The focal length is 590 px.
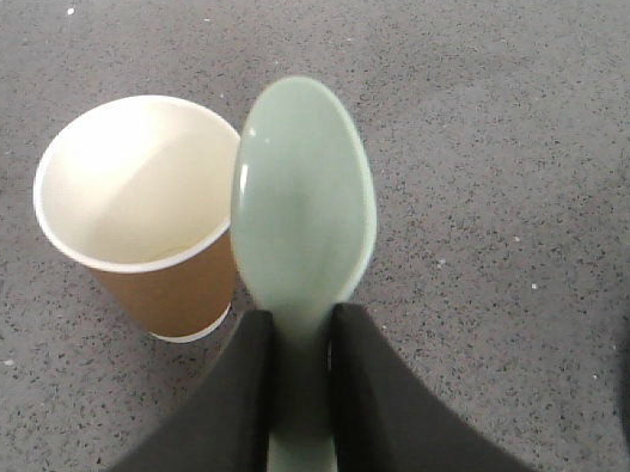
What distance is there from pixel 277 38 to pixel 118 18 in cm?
13.1

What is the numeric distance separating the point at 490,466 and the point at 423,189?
13.64 inches

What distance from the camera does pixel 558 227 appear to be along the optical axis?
0.397 m

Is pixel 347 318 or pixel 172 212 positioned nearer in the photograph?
pixel 347 318

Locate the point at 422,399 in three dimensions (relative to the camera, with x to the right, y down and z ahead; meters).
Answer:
(0.015, 0.023, 0.085)

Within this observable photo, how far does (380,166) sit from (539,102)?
0.140m

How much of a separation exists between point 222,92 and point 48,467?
0.269 m

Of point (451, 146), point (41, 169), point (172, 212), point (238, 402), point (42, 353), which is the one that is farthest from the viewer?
point (451, 146)

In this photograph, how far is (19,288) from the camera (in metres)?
0.355

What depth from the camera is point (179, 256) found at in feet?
0.748

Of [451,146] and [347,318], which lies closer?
[347,318]

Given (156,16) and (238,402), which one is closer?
(238,402)

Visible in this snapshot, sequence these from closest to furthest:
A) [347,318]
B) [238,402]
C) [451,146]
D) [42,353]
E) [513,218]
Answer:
[238,402], [347,318], [42,353], [513,218], [451,146]

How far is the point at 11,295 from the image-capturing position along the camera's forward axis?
353 millimetres

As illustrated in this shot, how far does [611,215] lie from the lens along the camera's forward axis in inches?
15.86

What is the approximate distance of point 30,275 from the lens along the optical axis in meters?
0.360

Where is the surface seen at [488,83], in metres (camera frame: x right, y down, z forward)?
(0.134, -0.119, 0.457)

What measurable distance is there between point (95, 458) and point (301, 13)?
0.361 meters

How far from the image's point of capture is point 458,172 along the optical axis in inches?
16.31

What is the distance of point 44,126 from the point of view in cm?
41.3

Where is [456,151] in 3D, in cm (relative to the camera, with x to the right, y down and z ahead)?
(10.1, -6.1, 42.3)

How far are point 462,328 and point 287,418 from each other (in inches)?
10.26

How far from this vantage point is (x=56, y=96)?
42.7cm
